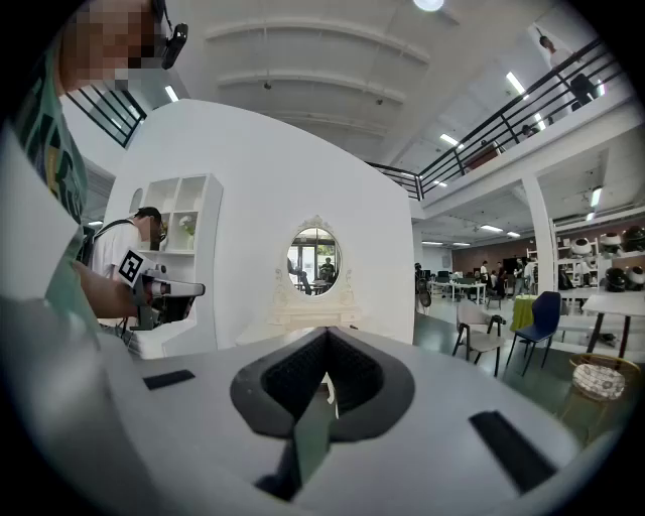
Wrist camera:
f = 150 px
What's the range from the camera to the spot at pixel <370, 247>? Tell me briefly. Answer: The spot at pixel <370, 247> is at a depth of 4.5 ft.
What's the range from the camera to the spot at pixel <240, 266>? Tell me briefly. Answer: The spot at pixel <240, 266> is at a depth of 3.8 ft.
What's the range from the camera to the spot at pixel <389, 196>? Tell me briefly. Answer: The spot at pixel <389, 196> is at a depth of 4.9 ft.
What's the range from the camera to the spot at pixel <250, 166>? Tell me briefly. Answer: The spot at pixel <250, 166> is at a depth of 4.2 ft.
What's the range from the camera to the spot at pixel <199, 222>? Tell me briefly. Answer: The spot at pixel <199, 222> is at a depth of 3.1 ft.
